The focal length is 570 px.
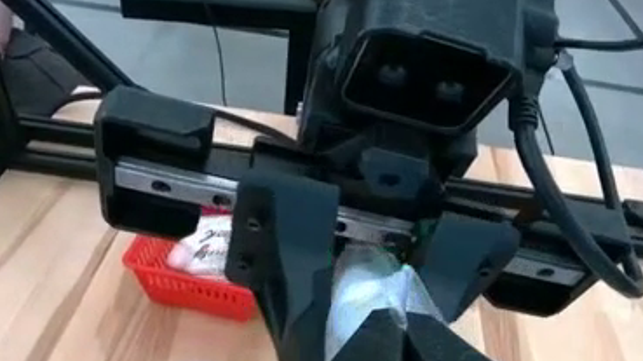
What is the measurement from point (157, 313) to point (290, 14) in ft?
1.839

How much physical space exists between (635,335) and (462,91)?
0.460 meters

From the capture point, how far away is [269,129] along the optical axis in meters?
0.710

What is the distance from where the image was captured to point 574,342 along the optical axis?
497mm

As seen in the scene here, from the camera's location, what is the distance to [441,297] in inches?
6.93

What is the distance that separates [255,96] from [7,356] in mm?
1964

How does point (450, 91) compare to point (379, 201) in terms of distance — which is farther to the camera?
point (379, 201)

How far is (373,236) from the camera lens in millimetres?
199

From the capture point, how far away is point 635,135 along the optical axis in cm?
270.2

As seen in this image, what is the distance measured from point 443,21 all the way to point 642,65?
3781 millimetres

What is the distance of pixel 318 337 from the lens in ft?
0.497

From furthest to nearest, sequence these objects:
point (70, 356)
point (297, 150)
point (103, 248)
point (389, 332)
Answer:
point (103, 248)
point (70, 356)
point (297, 150)
point (389, 332)

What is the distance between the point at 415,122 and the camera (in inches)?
7.43

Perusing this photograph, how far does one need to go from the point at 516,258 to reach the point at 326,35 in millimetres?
116

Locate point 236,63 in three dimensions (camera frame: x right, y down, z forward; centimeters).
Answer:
(-36.9, -50.6, 255.0)

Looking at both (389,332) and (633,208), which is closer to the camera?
(389,332)

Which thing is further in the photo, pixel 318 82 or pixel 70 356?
pixel 70 356

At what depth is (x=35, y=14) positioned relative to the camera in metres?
0.507

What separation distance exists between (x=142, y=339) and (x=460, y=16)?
0.392 meters

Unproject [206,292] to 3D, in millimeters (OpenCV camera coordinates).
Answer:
(-93, 91, 459)

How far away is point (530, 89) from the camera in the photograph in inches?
6.90

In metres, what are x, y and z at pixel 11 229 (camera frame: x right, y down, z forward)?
(-0.291, 0.047, 0.539)

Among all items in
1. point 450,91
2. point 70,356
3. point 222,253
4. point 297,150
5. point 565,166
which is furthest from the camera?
point 565,166
